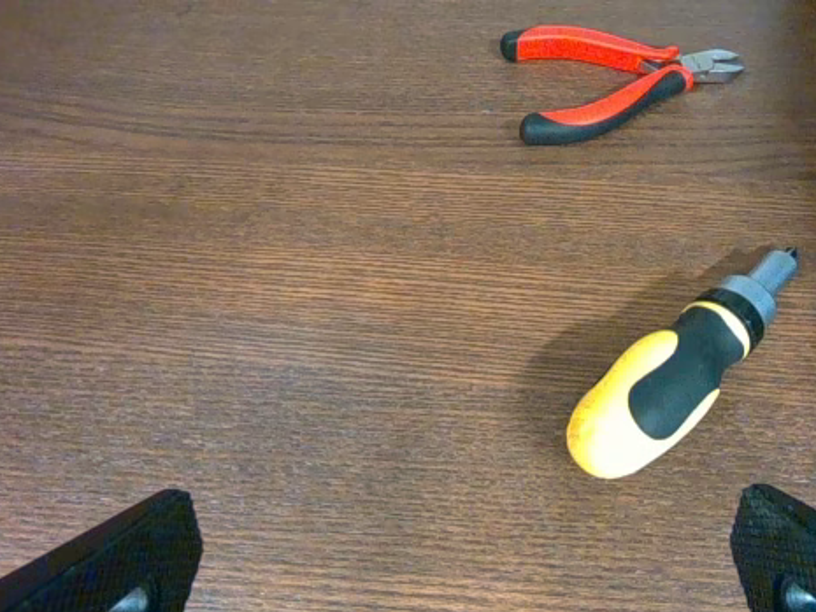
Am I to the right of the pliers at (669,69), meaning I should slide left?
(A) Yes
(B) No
B
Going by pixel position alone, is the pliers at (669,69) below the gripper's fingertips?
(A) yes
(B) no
B
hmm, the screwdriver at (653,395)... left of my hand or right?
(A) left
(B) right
B
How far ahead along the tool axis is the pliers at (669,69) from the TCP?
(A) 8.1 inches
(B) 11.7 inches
A
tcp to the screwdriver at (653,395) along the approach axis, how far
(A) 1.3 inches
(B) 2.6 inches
B
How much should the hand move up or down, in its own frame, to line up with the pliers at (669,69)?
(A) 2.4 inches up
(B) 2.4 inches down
A
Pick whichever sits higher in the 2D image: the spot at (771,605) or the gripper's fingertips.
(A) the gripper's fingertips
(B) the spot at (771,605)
A
